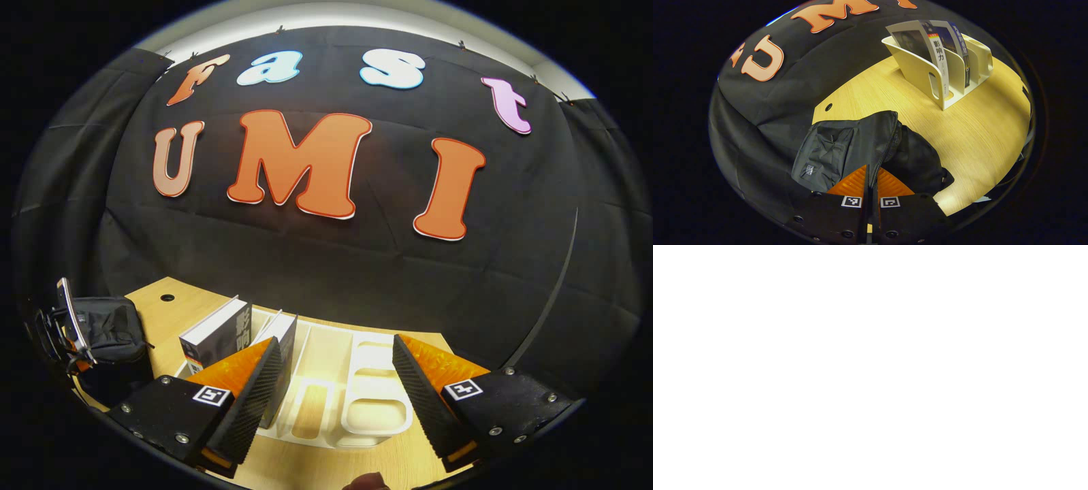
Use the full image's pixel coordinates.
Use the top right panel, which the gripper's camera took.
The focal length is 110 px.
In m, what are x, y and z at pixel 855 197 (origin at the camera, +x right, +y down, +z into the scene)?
(-0.010, 0.063, 0.065)

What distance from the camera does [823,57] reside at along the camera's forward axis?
16.81 inches

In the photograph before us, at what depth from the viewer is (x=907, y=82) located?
340 millimetres

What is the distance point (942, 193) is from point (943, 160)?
0.262 feet

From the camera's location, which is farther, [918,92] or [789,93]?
[789,93]

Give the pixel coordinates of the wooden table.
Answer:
(975, 135)

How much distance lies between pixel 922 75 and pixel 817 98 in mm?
637

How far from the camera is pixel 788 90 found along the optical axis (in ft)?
1.653

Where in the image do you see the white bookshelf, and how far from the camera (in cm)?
[918, 73], 22.1 cm

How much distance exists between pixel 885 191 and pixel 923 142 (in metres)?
0.138

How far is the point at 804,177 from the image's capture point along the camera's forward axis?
0.831 feet

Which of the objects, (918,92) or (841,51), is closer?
(918,92)

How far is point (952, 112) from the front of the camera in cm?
20.9

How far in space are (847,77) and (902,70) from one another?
1.201ft

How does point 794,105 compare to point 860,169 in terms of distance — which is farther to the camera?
point 794,105

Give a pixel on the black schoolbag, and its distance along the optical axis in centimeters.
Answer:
[843, 150], 26.9 centimeters

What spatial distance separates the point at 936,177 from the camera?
0.138 metres

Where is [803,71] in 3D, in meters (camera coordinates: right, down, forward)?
(-0.357, -0.330, 0.451)

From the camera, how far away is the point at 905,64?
0.811ft

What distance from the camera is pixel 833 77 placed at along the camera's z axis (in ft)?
1.796
